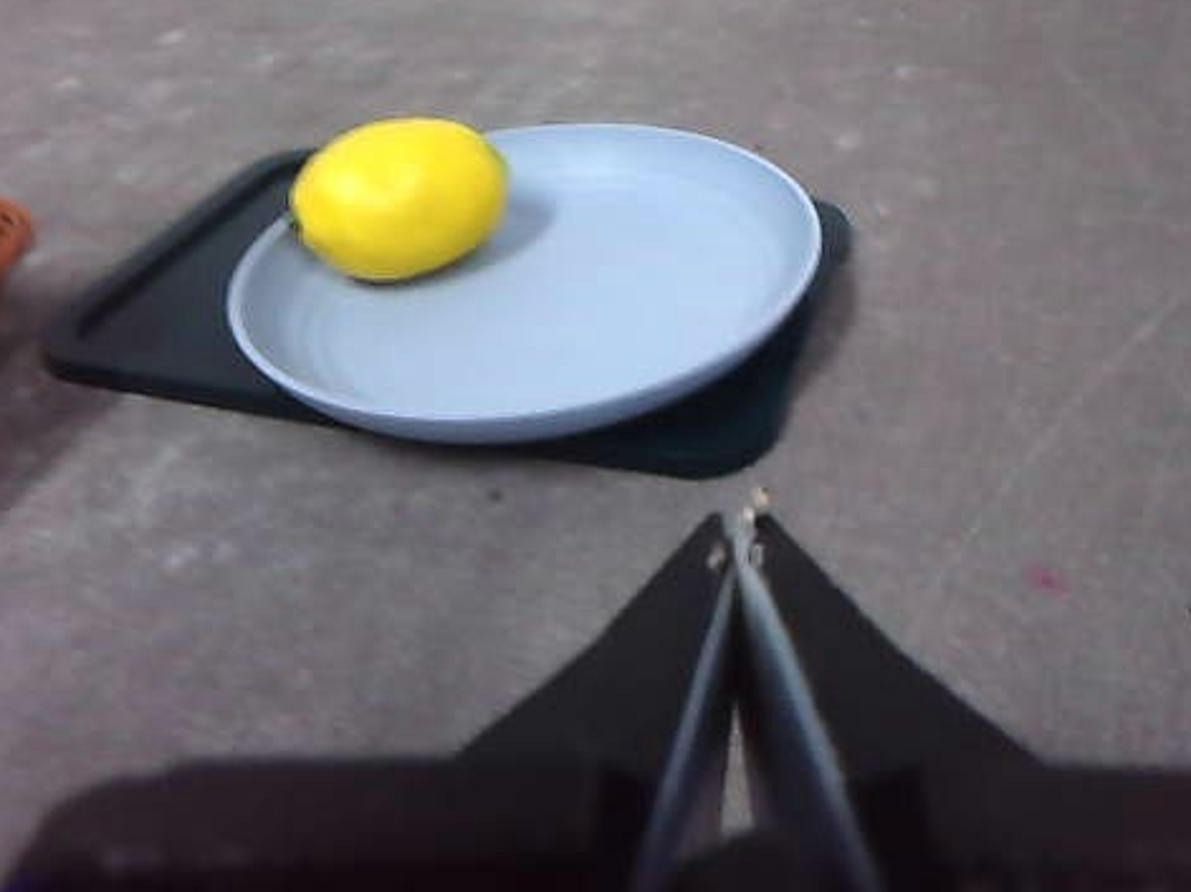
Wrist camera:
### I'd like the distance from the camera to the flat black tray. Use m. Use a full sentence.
The distance from the camera to the flat black tray is 0.417 metres.

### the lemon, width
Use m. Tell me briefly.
Width-wise, the lemon comes in at 0.074 metres.

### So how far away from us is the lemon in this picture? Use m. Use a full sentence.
The estimated depth of the lemon from the camera is 0.391 metres.

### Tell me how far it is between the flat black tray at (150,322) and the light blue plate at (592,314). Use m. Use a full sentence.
distance from the flat black tray to the light blue plate is roughly 0.164 metres

